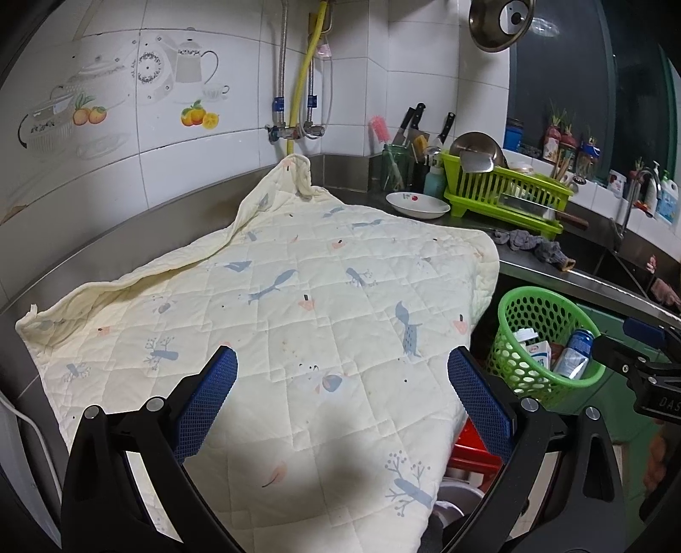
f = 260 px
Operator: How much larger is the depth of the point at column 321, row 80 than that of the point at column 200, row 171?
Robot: approximately 241 mm
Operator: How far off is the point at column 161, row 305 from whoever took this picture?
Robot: approximately 325 mm
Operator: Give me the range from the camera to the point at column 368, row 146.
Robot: approximately 834 mm
